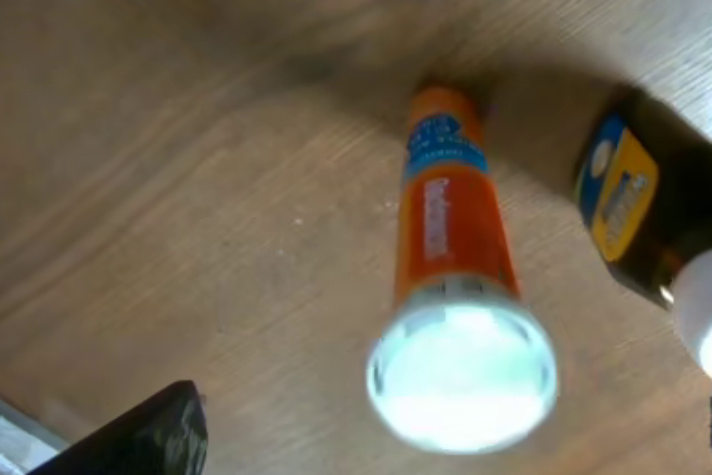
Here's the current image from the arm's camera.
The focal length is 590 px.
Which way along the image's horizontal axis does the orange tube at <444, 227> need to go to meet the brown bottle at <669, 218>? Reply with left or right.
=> right
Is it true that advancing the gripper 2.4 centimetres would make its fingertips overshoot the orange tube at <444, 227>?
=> No.
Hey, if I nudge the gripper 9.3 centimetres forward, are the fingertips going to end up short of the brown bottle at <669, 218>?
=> No.
